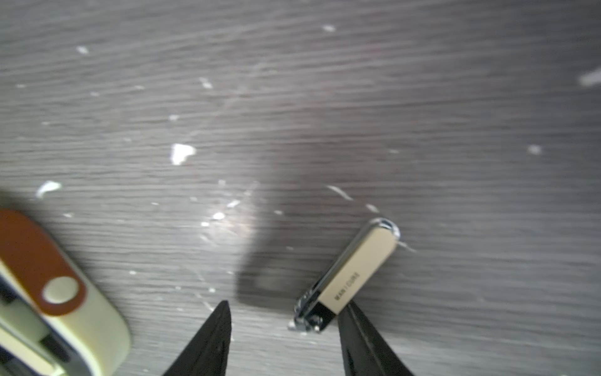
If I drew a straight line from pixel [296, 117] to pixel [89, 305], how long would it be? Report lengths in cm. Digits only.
14.0
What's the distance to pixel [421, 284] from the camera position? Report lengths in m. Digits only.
0.086
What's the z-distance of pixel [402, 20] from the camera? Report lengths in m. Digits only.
0.062
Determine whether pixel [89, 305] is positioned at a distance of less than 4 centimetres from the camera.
No.
